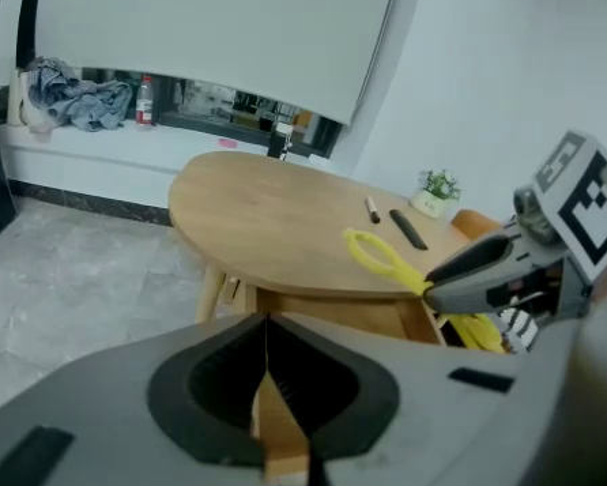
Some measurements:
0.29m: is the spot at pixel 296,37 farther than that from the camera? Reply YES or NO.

YES

